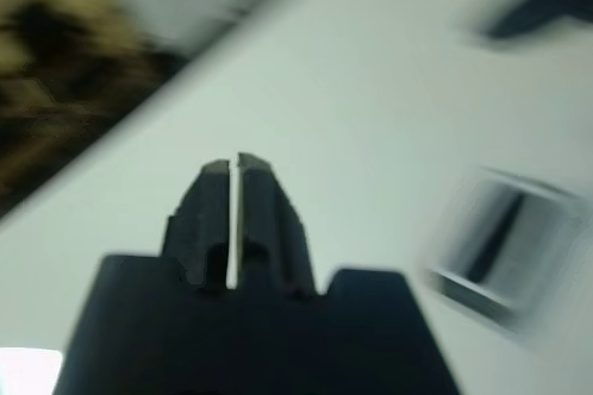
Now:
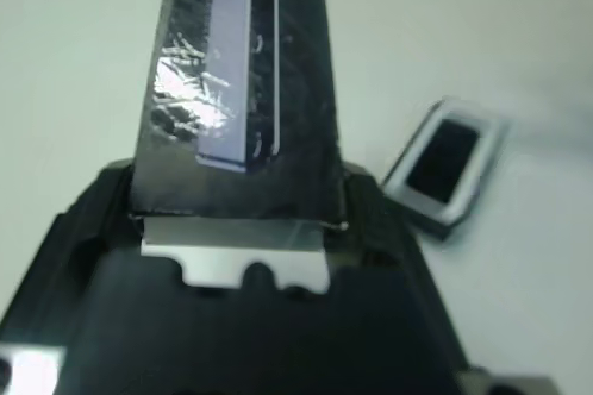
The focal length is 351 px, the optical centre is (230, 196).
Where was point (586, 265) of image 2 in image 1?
out of view
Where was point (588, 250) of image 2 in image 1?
out of view
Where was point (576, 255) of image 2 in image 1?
out of view
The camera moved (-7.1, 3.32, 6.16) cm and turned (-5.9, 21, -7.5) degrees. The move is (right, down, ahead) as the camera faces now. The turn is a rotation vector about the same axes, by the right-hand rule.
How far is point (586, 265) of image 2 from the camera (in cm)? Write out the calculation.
Same point in image 1: out of view, so can't triangulate
Depth by eye ~ 19.8 cm
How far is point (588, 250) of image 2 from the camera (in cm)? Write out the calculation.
Same point in image 1: out of view, so can't triangulate
Depth by eye ~ 20.3 cm
